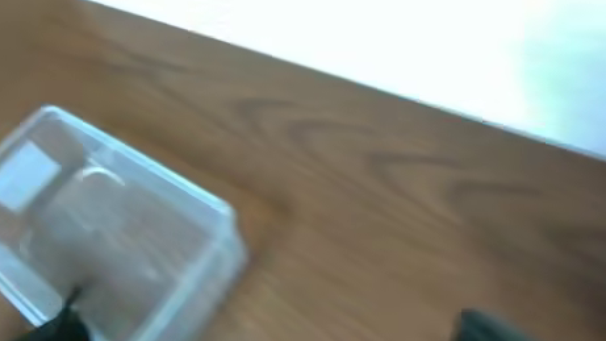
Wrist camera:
### Say the depth of the point at (437, 252). Answer in m.
The estimated depth of the point at (437, 252) from the camera is 0.437 metres.

### distance camera the point at (260, 82)
Answer in m.
The point at (260, 82) lies at roughly 0.598 metres from the camera.

### What distance separates the point at (143, 50) from the point at (235, 136)? Answer in m.
Straight-line distance, the point at (143, 50) to the point at (235, 136): 0.257 metres.

### Give the depth of the point at (384, 192) relative to the camera. Answer in m.
Relative to the camera, the point at (384, 192) sits at a depth of 0.480 metres.

